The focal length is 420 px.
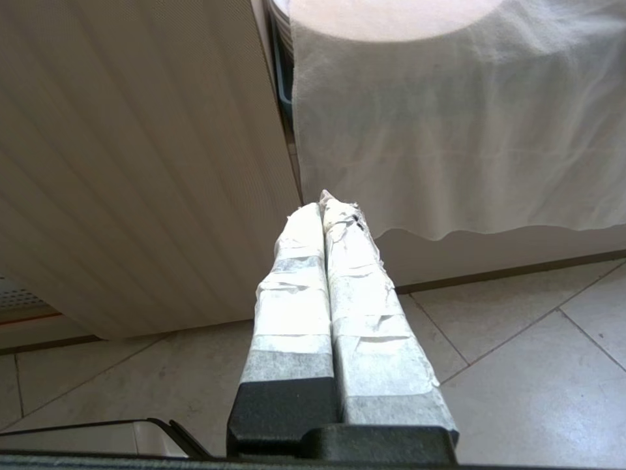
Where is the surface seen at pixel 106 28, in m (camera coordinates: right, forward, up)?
(-0.144, 0.279, 0.143)

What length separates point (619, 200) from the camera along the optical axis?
531 millimetres

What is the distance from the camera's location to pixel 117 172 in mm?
397

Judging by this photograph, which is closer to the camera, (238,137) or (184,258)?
(238,137)

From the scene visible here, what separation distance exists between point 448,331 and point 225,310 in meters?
0.37

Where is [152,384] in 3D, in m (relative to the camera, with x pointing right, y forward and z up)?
(-0.283, 0.713, -0.263)

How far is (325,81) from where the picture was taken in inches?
14.81

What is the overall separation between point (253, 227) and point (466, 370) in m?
0.41

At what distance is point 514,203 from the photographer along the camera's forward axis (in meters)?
0.52

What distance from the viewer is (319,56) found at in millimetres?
375

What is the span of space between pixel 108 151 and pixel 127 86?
80 mm

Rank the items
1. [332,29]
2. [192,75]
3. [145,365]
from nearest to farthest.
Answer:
[192,75], [332,29], [145,365]

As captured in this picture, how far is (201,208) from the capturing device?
0.46 meters

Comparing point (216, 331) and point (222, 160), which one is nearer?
point (222, 160)

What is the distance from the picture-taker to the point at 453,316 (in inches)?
27.81

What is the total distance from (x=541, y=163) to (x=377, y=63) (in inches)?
9.17

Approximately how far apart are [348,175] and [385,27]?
0.15m

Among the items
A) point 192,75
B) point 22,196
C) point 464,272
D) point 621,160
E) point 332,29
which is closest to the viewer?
point 192,75

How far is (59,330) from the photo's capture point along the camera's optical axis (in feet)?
2.36

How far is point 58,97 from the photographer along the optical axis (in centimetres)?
31.8

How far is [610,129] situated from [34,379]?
0.97m

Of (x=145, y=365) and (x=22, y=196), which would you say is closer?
(x=22, y=196)

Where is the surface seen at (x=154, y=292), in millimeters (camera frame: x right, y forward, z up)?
(-234, 600, -84)
